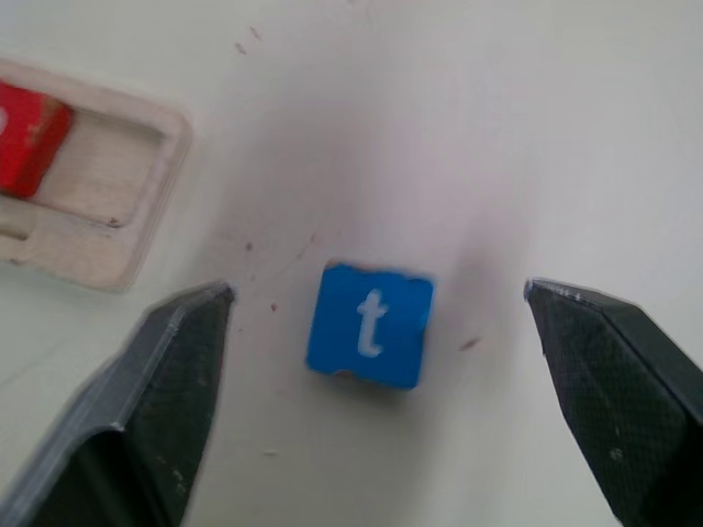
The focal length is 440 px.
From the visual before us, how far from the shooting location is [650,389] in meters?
0.062

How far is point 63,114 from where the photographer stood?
13.4 cm

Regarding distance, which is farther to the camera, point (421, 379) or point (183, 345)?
point (421, 379)

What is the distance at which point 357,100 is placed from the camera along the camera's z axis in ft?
0.472

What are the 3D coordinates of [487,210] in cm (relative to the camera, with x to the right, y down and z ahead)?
(4.3, -1.6, 13.3)

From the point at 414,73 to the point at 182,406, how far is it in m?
0.126

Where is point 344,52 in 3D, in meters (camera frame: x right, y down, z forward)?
(-0.001, -0.072, 0.148)

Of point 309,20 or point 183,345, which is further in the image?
point 309,20

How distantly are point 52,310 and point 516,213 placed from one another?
0.467 feet

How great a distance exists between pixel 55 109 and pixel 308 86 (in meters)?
0.079

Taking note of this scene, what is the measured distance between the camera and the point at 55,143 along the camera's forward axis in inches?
5.27

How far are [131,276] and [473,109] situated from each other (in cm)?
11.9

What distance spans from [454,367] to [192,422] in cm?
7.4

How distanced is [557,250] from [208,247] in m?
0.105

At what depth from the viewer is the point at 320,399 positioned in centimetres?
11.7

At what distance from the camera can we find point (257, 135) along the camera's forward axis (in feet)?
0.460

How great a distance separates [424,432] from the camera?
116 millimetres

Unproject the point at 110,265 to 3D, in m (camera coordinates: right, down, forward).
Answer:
(-0.068, 0.001, 0.124)

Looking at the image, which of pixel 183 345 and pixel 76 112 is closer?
pixel 183 345

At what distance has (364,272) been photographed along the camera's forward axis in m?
0.116

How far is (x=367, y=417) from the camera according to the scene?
0.384 feet
